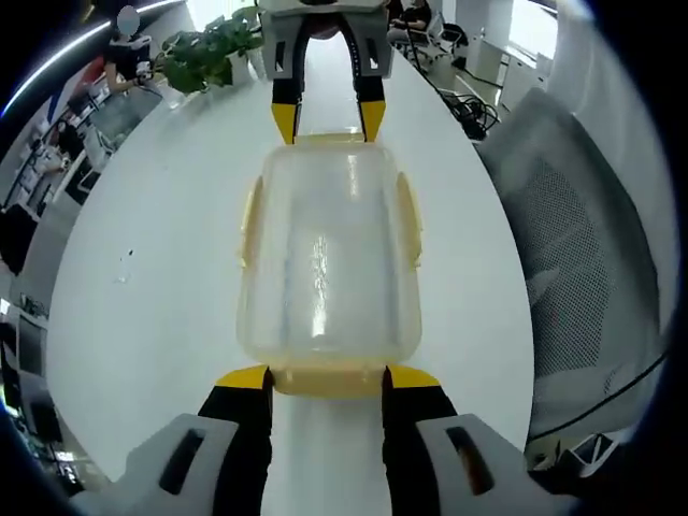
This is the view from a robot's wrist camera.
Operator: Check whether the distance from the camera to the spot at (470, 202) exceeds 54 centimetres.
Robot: no
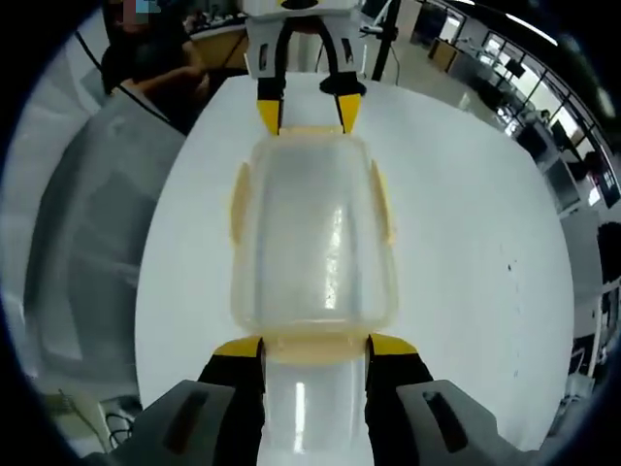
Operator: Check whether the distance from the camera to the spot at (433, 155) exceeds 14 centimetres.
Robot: yes
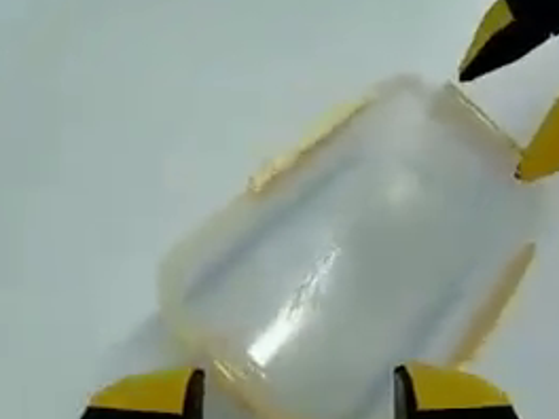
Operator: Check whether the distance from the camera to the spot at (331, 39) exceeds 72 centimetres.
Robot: no
